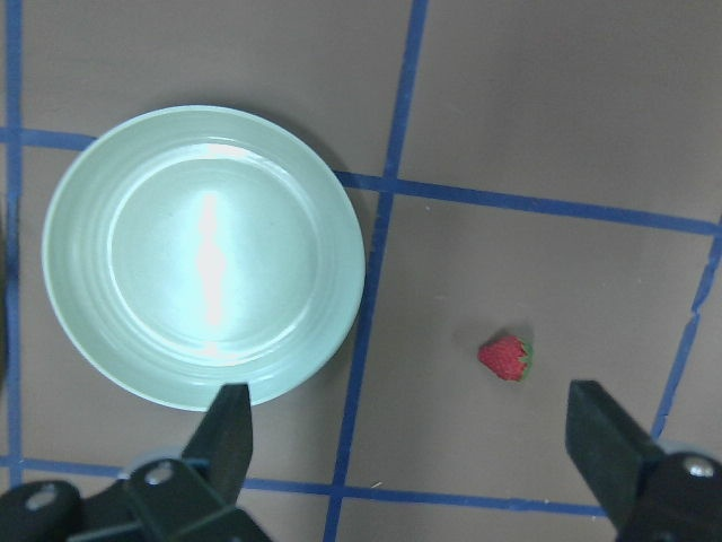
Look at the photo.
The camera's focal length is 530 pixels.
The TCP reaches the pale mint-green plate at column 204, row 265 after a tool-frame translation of 125 mm left, 1 mm up and 192 mm forward.
